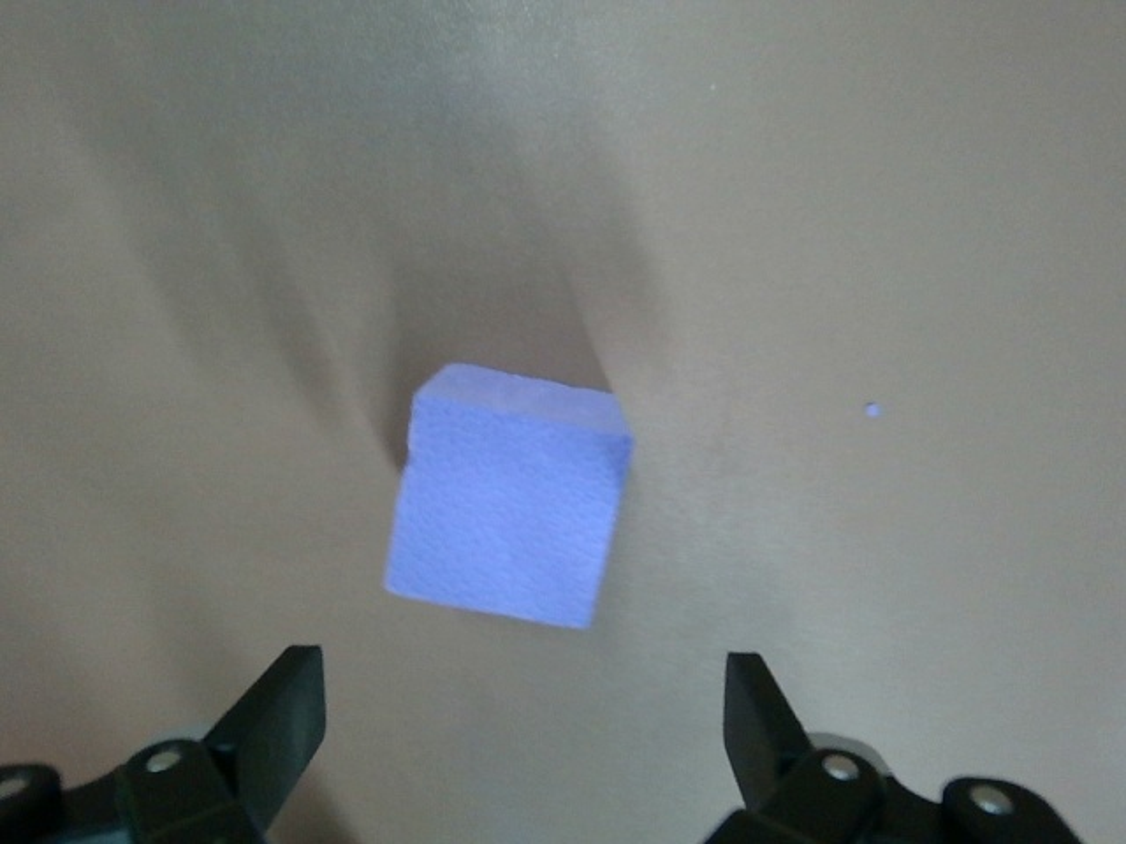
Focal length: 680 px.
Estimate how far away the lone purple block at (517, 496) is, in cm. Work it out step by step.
Actual span ≈ 5.9 cm
Endpoints: (402, 474), (616, 515)
Span in the image = √((616 - 402)² + (515 - 474)²) = 218 px
Depth = focal length × actual span / span in the image = 680 × 5.9 / 218 = 18.4 cm
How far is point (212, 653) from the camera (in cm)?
26.3
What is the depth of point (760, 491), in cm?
24.9
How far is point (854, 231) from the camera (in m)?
0.23
